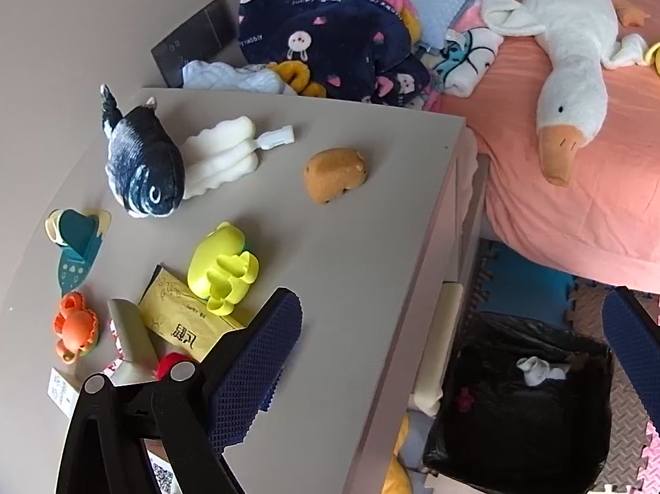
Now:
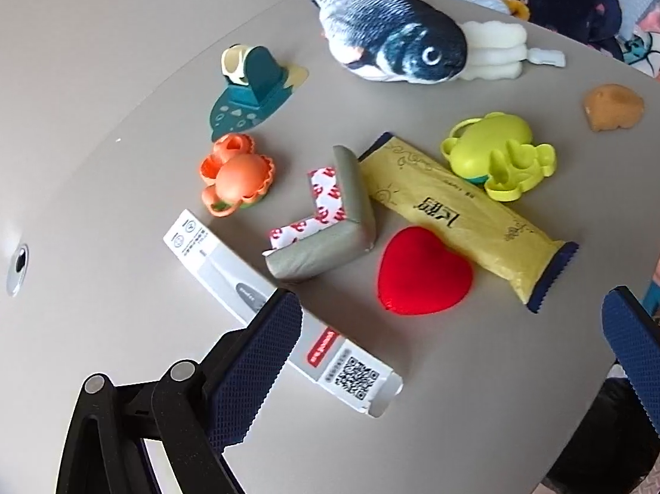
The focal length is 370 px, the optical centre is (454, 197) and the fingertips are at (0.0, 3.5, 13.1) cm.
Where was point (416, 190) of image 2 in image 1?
[172, 318]
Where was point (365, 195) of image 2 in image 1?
[141, 332]
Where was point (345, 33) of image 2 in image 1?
[113, 182]
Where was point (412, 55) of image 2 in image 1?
[144, 198]
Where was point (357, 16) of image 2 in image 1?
[114, 165]
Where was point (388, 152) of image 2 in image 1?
[156, 286]
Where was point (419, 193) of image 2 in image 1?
[173, 321]
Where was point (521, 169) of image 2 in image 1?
[240, 277]
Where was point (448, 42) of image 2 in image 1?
[163, 177]
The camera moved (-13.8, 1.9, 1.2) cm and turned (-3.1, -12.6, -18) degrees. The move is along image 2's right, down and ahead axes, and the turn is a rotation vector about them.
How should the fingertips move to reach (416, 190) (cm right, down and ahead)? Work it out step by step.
Same point in image 1: (172, 318)
Lens distortion: too large to triangulate
Estimated depth ≈ 21.3 cm
Right of the camera = (x − centre x) × depth / focal length = (416 − 454) × 21.3 / 370 = -2.2 cm
Down from the camera = (y − centre y) × depth / focal length = (190 − 197) × 21.3 / 370 = -0.4 cm
Offset = (right, down, depth) − fingertips = (-2.2, -0.4, 21.3) − (0.0, 3.5, 13.1) = (-2.2, -3.9, 8.2) cm
Would the fingertips close on that exact spot? no
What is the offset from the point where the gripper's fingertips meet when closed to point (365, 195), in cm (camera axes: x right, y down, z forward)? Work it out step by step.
Same point in image 1: (141, 332)
Lens distortion: too large to triangulate
Estimated depth ≈ 19.3 cm
Right of the camera = (x − centre x) × depth / focal length = (365 − 454) × 19.3 / 370 = -4.6 cm
Down from the camera = (y − centre y) × depth / focal length = (195 − 197) × 19.3 / 370 = -0.1 cm
Offset = (right, down, depth) − fingertips = (-4.6, -0.1, 19.3) − (0.0, 3.5, 13.1) = (-4.6, -3.6, 6.2) cm
Would the fingertips close on that exact spot? no
